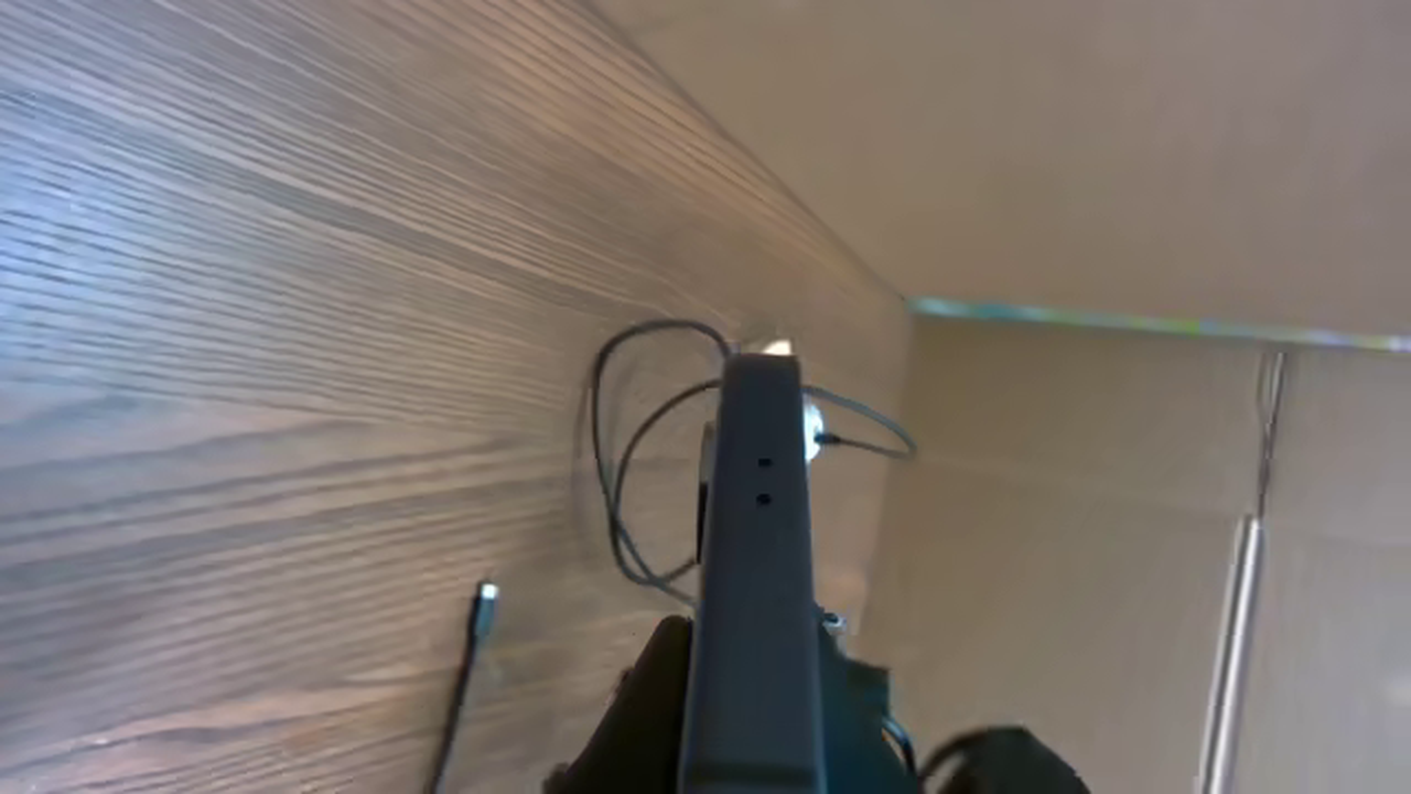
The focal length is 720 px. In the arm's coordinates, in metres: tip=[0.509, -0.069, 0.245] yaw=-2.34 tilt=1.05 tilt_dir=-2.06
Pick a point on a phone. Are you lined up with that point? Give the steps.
Phone: pixel (757, 530)
Going straight down, the gripper lands at: (12, 412)
Error right in the picture ≈ 0.000 m
Error up in the picture ≈ 0.019 m, ignoring height (the point only appears below the landing spot because of the viewpoint)
Picture right, in the arm's axes = (cos(yaw), sin(yaw)) = (cos(-2.34), sin(-2.34)) = (-0.696, -0.718)
Picture up, in the arm's axes = (-sin(yaw), cos(yaw)) = (0.718, -0.696)
Move = error right * picture right + error up * picture up = 0.000 * (-0.696, -0.718) + 0.019 * (0.718, -0.696) = (0.014, -0.013) m
Target = tip + move = (0.509, -0.069) + (0.014, -0.013) = (0.523, -0.082) m
Length of the move = sqrt(0.014^2 + (-0.013)^2) = 0.019 m
Lined up (within 0.02 m)? 0.019 < 0.02, so yes
